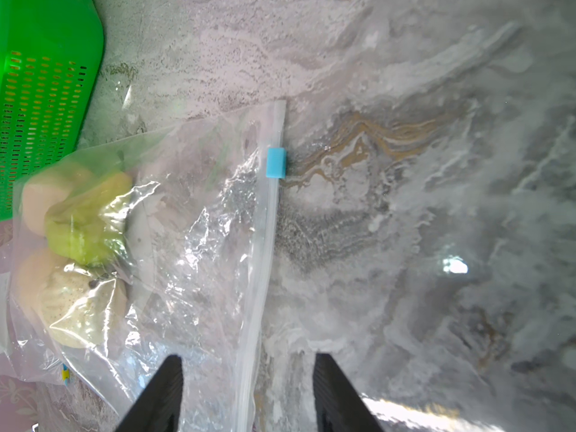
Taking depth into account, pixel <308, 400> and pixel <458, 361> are 2.9 inches apart.
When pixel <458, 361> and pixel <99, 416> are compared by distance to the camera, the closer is pixel <458, 361>.
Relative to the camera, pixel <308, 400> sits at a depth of 6.1 inches.
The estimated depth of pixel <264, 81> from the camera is 6.4 inches.
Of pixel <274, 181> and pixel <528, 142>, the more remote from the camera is pixel <274, 181>.
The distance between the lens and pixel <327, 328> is 5.8 inches.
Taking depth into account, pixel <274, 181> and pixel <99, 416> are 14.8 inches apart.
